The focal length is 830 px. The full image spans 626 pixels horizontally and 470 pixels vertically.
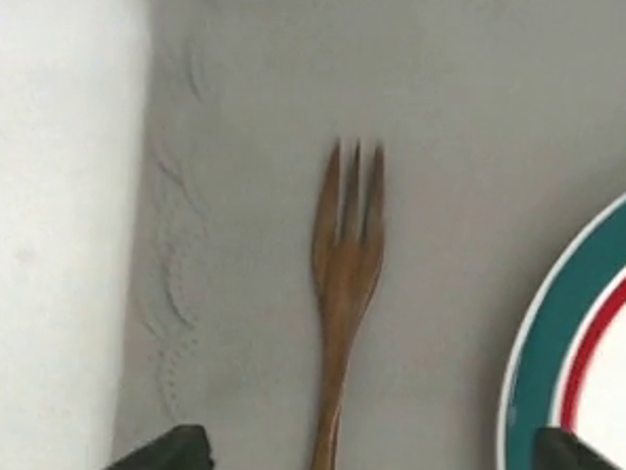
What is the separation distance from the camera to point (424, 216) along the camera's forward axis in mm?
291

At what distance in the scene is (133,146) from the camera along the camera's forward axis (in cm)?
31.7

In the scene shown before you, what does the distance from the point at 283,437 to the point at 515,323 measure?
0.088 m

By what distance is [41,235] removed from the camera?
1.019 ft

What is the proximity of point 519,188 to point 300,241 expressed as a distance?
80 mm

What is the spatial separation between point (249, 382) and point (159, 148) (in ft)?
0.296

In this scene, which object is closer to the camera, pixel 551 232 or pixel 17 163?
pixel 551 232

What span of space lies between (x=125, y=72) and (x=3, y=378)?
0.120m

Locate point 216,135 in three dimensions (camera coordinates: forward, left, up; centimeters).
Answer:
(29.9, 3.3, 3.3)

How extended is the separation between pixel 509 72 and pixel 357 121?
5.9 cm

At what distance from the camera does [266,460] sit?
0.272m

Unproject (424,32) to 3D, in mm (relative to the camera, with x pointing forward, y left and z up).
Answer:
(310, -41, 73)

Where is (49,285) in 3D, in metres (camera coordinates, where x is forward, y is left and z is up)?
(0.305, 0.092, -0.019)

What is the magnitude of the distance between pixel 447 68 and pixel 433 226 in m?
0.060

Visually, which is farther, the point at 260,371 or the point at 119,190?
the point at 119,190

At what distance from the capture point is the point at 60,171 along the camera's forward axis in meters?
0.317

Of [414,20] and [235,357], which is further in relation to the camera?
[414,20]

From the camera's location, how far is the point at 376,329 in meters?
0.282

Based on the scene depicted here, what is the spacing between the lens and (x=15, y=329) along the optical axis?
301 millimetres

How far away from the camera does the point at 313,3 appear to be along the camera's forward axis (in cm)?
31.4

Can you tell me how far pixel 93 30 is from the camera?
0.332 m
